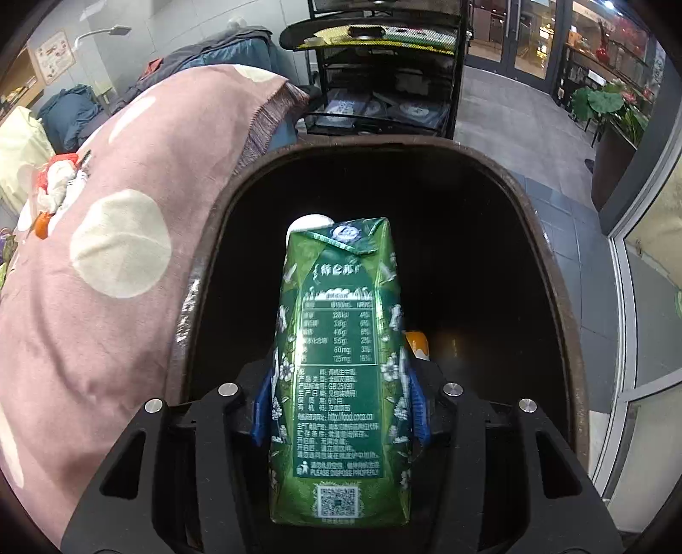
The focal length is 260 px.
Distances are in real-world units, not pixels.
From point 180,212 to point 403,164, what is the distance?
16.5cm

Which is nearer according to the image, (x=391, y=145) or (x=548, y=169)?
(x=391, y=145)

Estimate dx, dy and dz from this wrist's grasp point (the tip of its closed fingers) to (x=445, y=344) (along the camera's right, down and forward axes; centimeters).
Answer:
(12.3, 4.6, 16.4)

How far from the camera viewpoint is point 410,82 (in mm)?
475

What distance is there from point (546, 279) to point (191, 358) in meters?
0.194

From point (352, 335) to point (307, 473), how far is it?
0.047 meters

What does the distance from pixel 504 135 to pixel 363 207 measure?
196.1 centimetres

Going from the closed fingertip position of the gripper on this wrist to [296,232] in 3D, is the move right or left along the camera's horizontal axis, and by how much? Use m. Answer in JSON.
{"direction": "left", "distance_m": 0.021}

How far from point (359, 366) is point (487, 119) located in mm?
2288

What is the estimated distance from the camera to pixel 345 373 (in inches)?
3.01

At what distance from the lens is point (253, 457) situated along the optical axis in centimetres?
6.3

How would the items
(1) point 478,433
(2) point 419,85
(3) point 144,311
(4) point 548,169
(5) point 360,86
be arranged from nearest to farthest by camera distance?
1. (1) point 478,433
2. (3) point 144,311
3. (2) point 419,85
4. (5) point 360,86
5. (4) point 548,169

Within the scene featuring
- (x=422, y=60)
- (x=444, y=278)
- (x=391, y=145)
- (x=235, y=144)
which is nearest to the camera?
(x=391, y=145)

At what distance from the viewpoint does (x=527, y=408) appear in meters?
0.060

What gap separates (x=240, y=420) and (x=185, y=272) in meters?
0.108

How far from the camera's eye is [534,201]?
100.8 cm

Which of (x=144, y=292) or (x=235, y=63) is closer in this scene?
(x=144, y=292)

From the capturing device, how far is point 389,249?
4.03 inches

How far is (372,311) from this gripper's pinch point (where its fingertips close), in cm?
4.9

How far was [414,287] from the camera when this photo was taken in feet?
1.023

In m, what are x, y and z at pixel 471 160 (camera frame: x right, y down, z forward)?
(0.092, -0.083, 0.159)

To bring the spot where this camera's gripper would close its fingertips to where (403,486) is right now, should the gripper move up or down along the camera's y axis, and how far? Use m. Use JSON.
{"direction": "down", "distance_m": 0.029}

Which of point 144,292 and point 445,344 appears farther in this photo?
point 445,344

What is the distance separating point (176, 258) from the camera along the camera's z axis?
0.454 feet

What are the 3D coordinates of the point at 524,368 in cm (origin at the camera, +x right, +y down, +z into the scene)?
(11.4, 5.8, 12.8)

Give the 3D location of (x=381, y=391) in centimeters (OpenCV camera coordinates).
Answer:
(1.2, 3.5, 7.4)

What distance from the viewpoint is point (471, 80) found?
6.931ft
